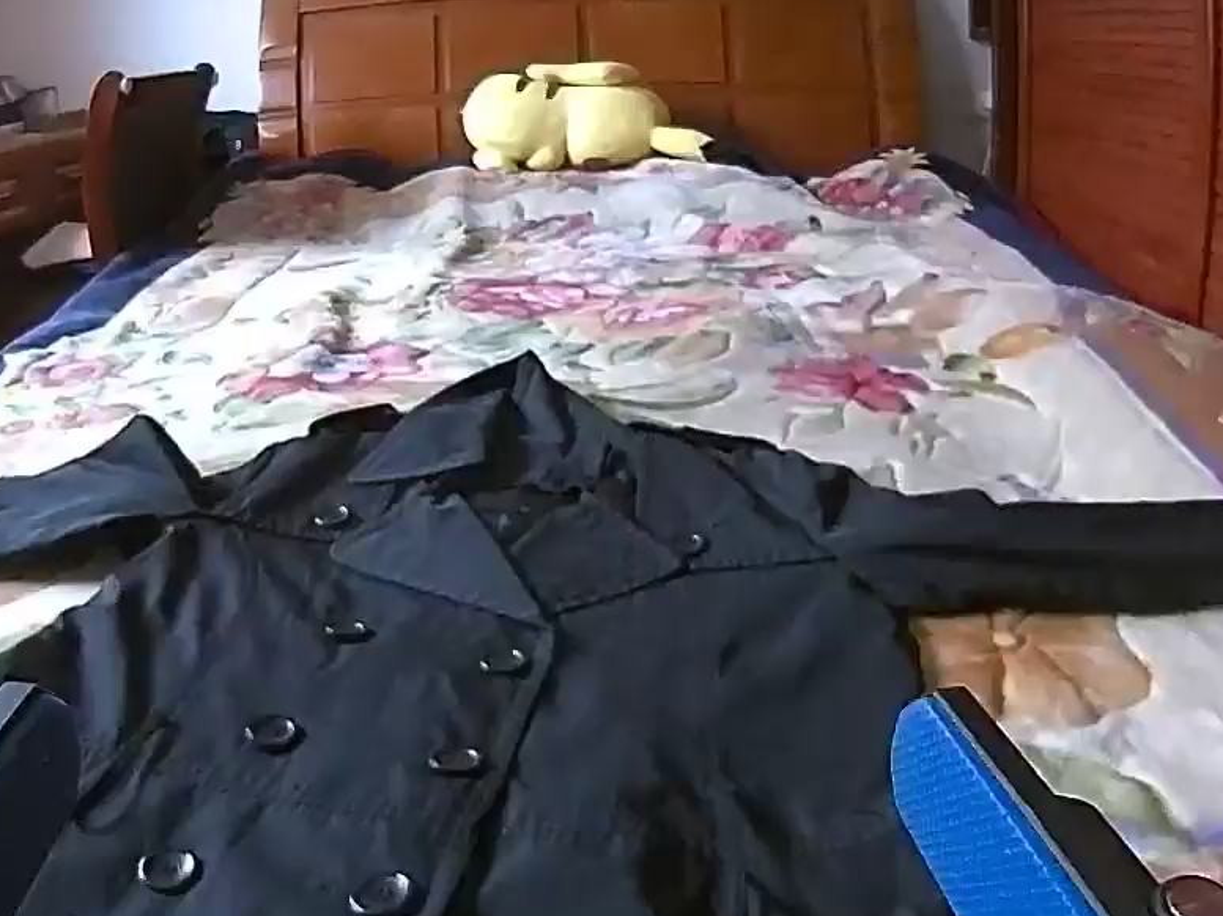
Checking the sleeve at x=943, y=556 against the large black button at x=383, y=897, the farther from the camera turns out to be the sleeve.
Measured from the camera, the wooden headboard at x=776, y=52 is 183.4 cm away.
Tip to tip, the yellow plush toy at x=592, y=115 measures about 37.3 cm.
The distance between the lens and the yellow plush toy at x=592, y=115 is 169.5 cm.
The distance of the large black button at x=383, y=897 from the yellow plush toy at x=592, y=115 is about 156.3 cm.
